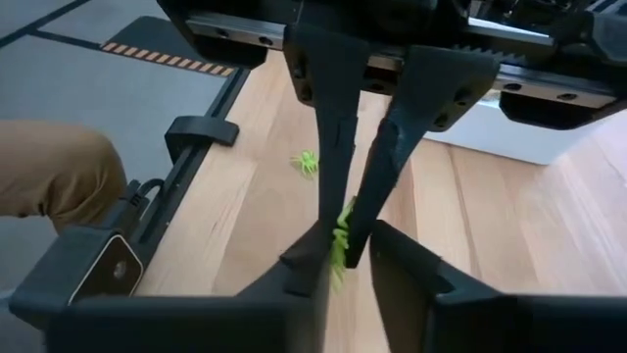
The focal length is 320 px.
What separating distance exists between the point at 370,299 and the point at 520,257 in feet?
0.45

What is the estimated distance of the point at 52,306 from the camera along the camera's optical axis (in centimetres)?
13.7

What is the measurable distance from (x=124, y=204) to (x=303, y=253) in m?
0.16

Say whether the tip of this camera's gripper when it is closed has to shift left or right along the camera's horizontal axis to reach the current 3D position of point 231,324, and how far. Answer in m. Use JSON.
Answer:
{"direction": "left", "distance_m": 0.020}

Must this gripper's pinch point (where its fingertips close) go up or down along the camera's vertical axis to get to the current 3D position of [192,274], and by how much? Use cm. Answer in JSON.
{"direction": "down", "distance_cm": 4.4}

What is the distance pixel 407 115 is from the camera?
0.376ft

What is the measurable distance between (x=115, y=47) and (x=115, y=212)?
215.6 cm

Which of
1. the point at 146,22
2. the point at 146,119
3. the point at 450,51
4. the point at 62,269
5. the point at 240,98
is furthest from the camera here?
the point at 146,22

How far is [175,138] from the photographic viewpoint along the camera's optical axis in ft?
0.93

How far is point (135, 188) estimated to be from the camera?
20.4cm

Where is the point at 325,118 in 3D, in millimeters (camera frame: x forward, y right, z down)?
(117, 4, -22)

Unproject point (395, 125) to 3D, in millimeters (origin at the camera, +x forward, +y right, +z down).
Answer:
(115, 29, -19)

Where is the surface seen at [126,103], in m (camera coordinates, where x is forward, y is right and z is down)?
(1.570, -0.927, -0.373)

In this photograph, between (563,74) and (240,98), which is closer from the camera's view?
(563,74)

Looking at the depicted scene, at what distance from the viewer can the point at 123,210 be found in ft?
0.62

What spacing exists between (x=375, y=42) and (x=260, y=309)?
0.366 ft

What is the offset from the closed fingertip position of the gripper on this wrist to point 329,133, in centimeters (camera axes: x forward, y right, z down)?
(0.8, -0.5, -3.5)

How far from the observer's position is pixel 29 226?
104.4 cm

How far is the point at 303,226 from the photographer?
0.24 m

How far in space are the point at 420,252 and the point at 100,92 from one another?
6.341 feet

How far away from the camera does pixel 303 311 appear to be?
50 millimetres

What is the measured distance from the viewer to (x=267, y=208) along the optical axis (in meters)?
0.25

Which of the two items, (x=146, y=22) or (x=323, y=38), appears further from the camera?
(x=146, y=22)

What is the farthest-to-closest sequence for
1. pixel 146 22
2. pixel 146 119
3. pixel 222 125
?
pixel 146 22 → pixel 146 119 → pixel 222 125

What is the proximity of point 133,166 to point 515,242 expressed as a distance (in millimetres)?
1401

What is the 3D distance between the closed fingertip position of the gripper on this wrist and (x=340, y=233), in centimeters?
0.3

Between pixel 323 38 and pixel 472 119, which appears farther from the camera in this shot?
pixel 472 119
